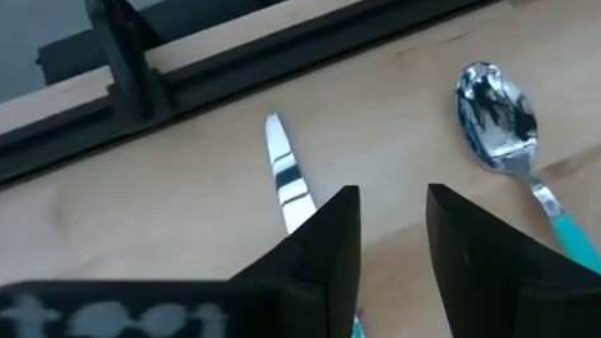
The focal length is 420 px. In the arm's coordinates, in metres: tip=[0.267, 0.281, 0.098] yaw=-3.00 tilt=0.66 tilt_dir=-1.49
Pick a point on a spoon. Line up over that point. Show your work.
Spoon: pixel (494, 112)
Where the gripper would land: (371, 232)
Error right in the picture ≈ 0.060 m
Error up in the picture ≈ 0.057 m
Picture right, in the arm's axes = (cos(yaw), sin(yaw)) = (cos(-3.00), sin(-3.00)) = (-0.990, -0.141)
Picture up, in the arm's axes = (-sin(yaw), cos(yaw)) = (0.141, -0.990)
Move = error right × picture right + error up × picture up = 0.060 × (-0.990, -0.141) + 0.057 × (0.141, -0.990) = (-0.051, -0.065) m
Goal = tip + move = (0.267, 0.281) + (-0.051, -0.065) = (0.216, 0.216) m
Length of the move = √((-0.051)² + (-0.065)²) = 0.083 m
Lined up already (within 0.02 m)? 0.083 ≥ 0.02, so no
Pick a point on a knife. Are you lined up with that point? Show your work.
Knife: pixel (297, 204)
Where the gripper would land: (371, 232)
Error right in the picture ≈ -0.037 m
Error up in the picture ≈ 0.014 m
Picture right, in the arm's axes = (cos(yaw), sin(yaw)) = (cos(-3.00), sin(-3.00)) = (-0.990, -0.141)
Picture up, in the arm's axes = (-sin(yaw), cos(yaw)) = (0.141, -0.990)
Move = error right × picture right + error up × picture up = -0.037 × (-0.990, -0.141) + 0.014 × (0.141, -0.990) = (0.039, -0.009) m
Goal = tip + move = (0.267, 0.281) + (0.039, -0.009) = (0.306, 0.272) m
Length of the move = √(0.039² + (-0.009)²) = 0.040 m
Lined up (within 0.02 m)? 0.040 ≥ 0.02, so no
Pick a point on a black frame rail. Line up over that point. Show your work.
Black frame rail: pixel (152, 99)
Where the gripper would land: (371, 232)
Error right in the picture ≈ -0.106 m
Error up in the picture ≈ 0.060 m
Picture right, in the arm's axes = (cos(yaw), sin(yaw)) = (cos(-3.00), sin(-3.00)) = (-0.990, -0.141)
Picture up, in the arm's axes = (-sin(yaw), cos(yaw)) = (0.141, -0.990)
Move = error right × picture right + error up × picture up = -0.106 × (-0.990, -0.141) + 0.060 × (0.141, -0.990) = (0.113, -0.044) m
Goal = tip + move = (0.267, 0.281) + (0.113, -0.044) = (0.380, 0.237) m
Length of the move = √(0.113² + (-0.044)²) = 0.121 m
Lined up already (within 0.02 m)? 0.121 ≥ 0.02, so no
